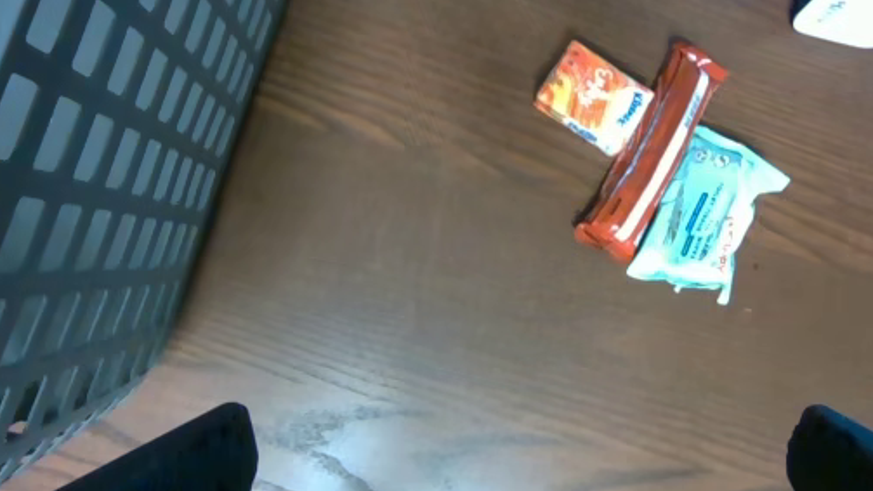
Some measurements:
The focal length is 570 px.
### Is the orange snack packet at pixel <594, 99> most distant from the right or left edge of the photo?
left

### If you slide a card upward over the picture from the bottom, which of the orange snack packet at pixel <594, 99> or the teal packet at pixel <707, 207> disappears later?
the orange snack packet

